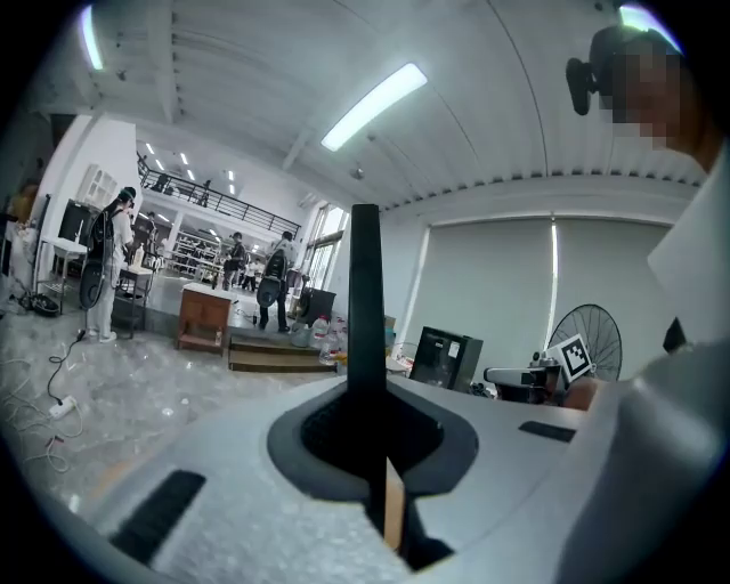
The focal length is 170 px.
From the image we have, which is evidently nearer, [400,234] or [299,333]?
[299,333]

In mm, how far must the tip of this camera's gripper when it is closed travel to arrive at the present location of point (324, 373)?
2515

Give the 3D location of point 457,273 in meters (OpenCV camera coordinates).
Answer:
(1.254, -0.230, 2.134)

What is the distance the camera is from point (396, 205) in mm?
2951

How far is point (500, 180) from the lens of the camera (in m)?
1.575

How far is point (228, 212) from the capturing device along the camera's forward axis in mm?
5430

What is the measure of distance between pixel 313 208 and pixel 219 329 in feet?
22.393

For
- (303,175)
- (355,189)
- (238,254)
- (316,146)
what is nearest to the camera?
(316,146)

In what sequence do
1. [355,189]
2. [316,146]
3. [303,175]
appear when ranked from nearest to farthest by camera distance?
[316,146]
[303,175]
[355,189]

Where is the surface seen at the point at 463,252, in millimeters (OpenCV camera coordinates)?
(1353, -514, 2129)

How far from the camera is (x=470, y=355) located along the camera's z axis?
1.118 metres

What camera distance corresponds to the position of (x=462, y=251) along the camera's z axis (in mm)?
2146

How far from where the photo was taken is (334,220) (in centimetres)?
588.5

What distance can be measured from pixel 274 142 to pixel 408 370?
11.760 feet

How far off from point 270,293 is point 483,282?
2912 millimetres

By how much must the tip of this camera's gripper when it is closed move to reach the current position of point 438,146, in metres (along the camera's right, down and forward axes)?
(0.793, -1.610, 1.341)

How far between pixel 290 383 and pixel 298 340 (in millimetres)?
826

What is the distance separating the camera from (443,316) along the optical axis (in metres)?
2.153

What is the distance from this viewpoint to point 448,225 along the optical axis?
2.391 meters

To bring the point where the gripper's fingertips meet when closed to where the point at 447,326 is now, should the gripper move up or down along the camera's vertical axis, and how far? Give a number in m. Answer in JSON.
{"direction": "down", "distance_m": 0.420}

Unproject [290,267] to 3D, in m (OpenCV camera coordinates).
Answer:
(-1.199, -0.370, 2.646)

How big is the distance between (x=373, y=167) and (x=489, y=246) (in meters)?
1.864

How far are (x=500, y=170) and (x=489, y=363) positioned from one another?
2.204m

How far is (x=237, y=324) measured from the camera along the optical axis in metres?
2.235

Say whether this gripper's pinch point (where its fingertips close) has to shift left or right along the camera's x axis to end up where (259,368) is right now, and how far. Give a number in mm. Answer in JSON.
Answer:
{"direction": "left", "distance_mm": 1243}

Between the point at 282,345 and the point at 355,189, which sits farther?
the point at 355,189

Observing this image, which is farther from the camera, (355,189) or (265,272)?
(355,189)
